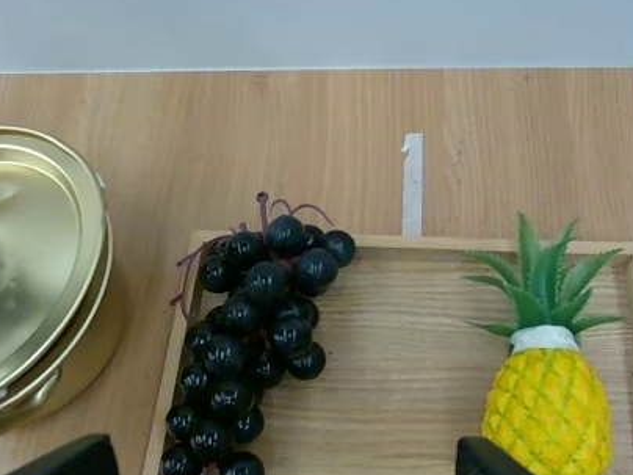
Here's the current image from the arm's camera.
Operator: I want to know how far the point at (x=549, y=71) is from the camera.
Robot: about 42.4 centimetres
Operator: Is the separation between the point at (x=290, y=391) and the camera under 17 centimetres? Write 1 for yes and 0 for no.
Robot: 0
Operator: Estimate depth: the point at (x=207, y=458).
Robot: about 27.9 centimetres
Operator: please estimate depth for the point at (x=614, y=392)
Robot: about 30.3 centimetres
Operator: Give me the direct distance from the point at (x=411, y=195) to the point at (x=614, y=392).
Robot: about 16.8 centimetres
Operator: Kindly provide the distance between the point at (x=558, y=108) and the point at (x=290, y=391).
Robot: about 25.8 centimetres
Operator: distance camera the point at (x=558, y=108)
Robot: about 40.7 centimetres
